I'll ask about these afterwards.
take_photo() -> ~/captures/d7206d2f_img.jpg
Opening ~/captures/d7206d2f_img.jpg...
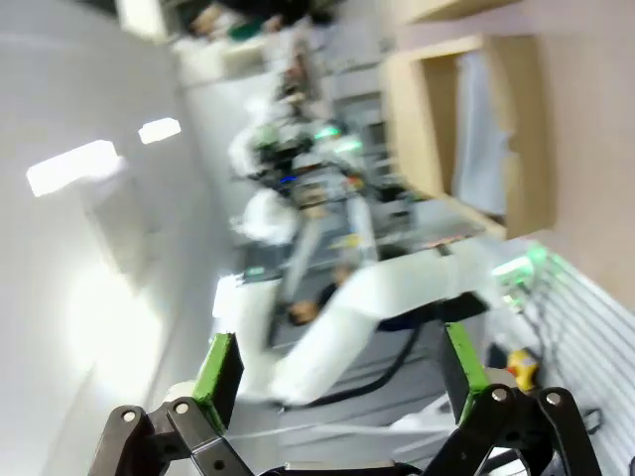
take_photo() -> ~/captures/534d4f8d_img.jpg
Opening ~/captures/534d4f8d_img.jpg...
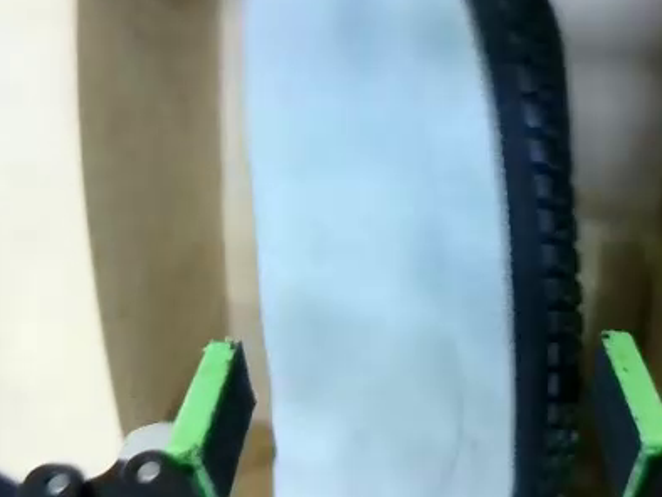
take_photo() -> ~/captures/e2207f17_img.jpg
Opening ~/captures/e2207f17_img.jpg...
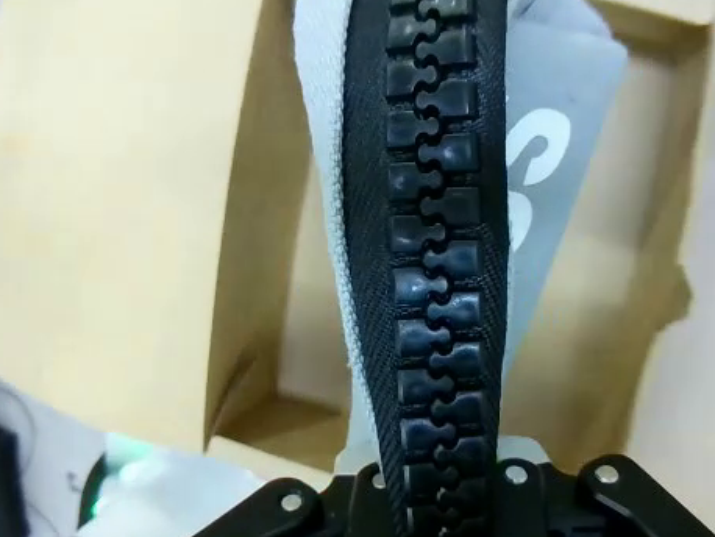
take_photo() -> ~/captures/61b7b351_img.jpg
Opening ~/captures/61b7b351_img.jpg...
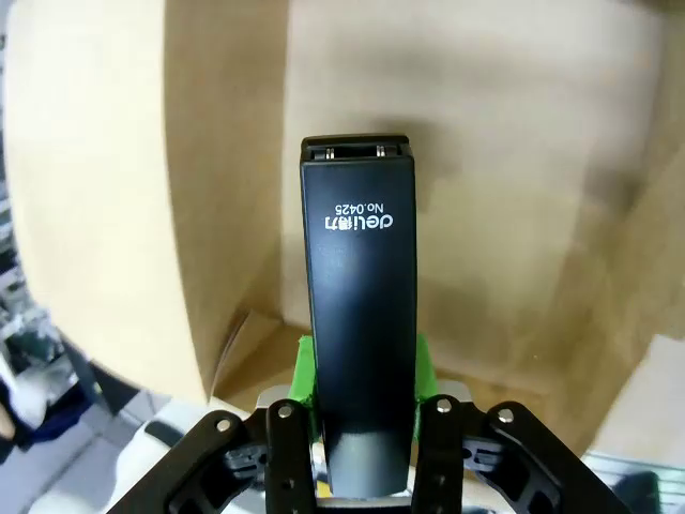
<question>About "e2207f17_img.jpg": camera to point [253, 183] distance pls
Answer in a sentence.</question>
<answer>It's 0.25 m away.</answer>
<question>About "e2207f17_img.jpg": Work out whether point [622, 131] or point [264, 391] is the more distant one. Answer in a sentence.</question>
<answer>Point [264, 391], it's more distant.</answer>
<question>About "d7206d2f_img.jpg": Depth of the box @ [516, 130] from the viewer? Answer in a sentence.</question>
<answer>That's 0.34 m.</answer>
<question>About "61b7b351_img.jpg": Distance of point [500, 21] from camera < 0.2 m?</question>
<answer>yes</answer>
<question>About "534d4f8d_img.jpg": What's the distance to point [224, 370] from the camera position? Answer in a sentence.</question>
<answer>Its depth is about 0.13 m.</answer>
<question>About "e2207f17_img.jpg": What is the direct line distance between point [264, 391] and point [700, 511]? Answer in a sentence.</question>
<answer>The distance is about 0.27 m.</answer>
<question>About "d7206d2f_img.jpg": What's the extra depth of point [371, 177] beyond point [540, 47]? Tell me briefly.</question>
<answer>Roughly 1.91 m farther from the camera.</answer>
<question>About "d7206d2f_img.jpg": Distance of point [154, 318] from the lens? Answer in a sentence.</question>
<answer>The camera is 2.73 m from point [154, 318].</answer>
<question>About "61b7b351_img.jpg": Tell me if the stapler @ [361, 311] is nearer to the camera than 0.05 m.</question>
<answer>no</answer>
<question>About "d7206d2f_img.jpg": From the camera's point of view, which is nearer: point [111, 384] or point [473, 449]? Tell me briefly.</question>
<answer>Should be point [473, 449].</answer>
